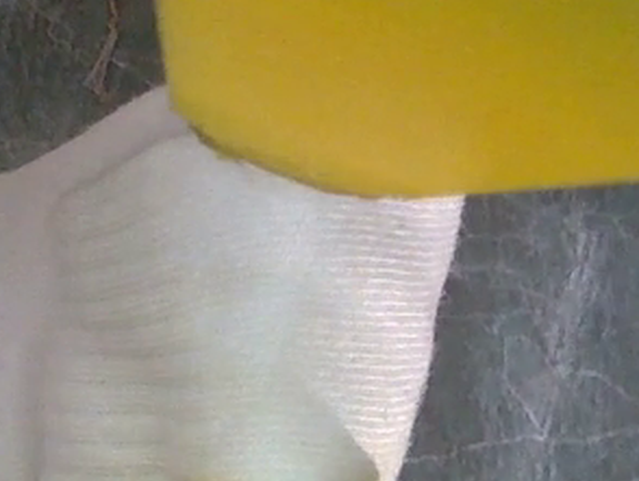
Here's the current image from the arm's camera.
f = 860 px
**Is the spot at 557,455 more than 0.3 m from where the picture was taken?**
no

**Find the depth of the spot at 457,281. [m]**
0.127 m

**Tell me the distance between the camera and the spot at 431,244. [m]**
0.095 m

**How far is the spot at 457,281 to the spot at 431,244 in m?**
0.034 m

